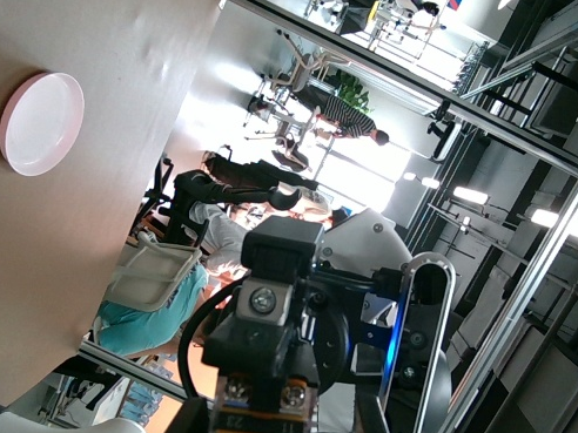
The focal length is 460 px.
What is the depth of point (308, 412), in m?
0.13
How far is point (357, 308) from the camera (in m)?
0.26
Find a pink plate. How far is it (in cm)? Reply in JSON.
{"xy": [41, 119], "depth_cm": 72.5}
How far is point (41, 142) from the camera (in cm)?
75.0
